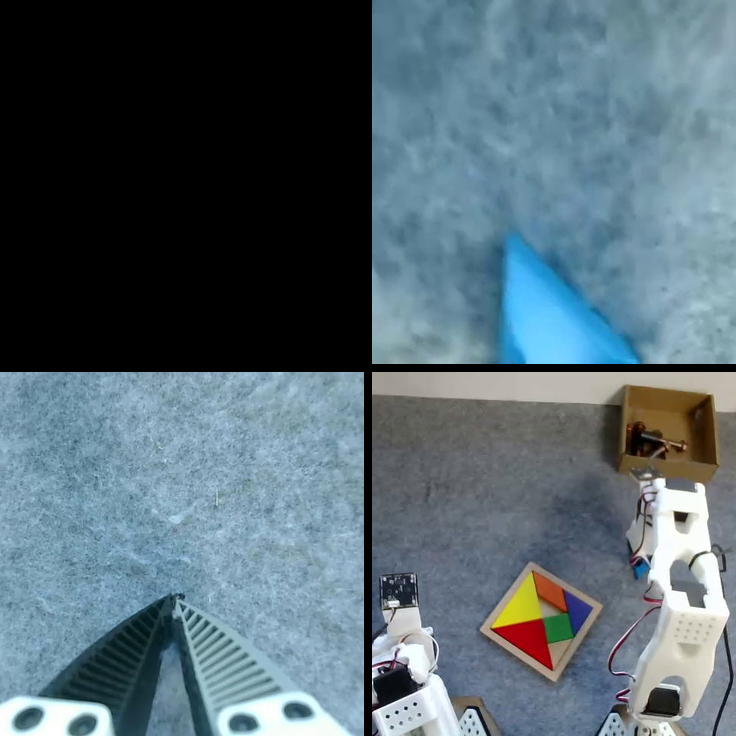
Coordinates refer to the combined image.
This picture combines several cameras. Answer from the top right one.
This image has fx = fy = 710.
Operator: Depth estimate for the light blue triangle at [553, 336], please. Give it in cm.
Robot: about 11.3 centimeters
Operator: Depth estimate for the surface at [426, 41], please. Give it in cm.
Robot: about 10.4 centimeters
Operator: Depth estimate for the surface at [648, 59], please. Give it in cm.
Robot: about 10.2 centimeters
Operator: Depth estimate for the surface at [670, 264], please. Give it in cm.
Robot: about 11.4 centimeters
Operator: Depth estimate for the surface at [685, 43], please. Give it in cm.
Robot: about 10.1 centimeters
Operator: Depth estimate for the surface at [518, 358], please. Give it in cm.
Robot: about 11.6 centimeters
